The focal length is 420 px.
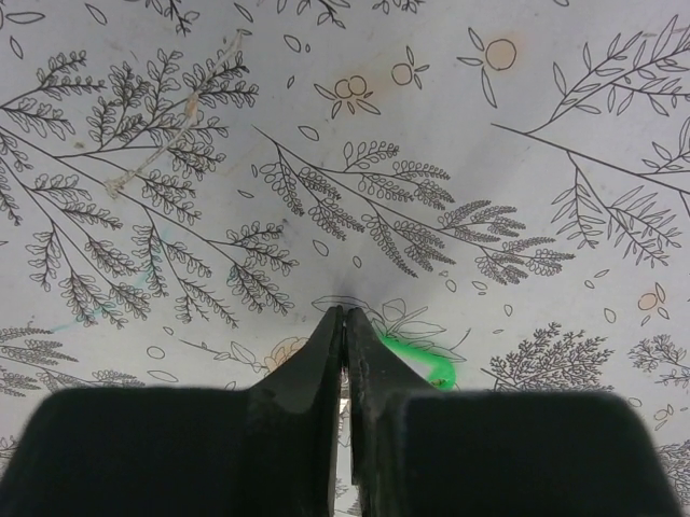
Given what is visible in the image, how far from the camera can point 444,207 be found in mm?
134

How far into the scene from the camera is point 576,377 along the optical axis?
0.170 m

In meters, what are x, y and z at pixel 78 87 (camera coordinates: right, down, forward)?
(-0.074, -0.048, 0.114)

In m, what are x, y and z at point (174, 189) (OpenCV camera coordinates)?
(-0.053, -0.023, 0.128)

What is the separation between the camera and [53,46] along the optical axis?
10.9 centimetres

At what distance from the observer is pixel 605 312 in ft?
0.512

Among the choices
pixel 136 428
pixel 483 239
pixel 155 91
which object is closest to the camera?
pixel 136 428

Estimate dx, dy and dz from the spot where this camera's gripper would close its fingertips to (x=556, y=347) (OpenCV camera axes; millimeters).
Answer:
(81, 14, 13)

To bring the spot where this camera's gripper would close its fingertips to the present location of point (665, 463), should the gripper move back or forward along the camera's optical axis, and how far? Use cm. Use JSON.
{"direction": "forward", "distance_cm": 4.8}

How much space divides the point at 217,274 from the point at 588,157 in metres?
0.124

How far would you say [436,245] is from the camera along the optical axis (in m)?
0.140

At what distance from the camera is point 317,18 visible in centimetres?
10.9

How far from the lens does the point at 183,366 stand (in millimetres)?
158

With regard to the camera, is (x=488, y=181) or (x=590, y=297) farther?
(x=590, y=297)

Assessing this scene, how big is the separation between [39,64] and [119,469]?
124 millimetres

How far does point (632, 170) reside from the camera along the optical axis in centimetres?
13.2

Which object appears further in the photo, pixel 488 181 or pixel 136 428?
pixel 488 181

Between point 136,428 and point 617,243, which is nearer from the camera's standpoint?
point 136,428

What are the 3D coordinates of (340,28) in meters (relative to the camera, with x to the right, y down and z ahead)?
(-0.002, -0.062, 0.110)

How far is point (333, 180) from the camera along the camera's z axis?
129 mm

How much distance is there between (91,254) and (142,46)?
0.067m

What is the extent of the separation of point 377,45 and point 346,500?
19.2 centimetres

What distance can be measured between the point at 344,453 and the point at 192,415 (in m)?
0.085

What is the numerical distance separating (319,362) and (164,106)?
0.083m

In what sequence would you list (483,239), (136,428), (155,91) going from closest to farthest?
(136,428) → (155,91) → (483,239)

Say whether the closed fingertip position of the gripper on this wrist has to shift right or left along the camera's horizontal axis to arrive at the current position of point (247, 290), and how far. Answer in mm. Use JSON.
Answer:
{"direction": "left", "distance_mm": 34}

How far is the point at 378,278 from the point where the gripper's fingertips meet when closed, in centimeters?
1.8
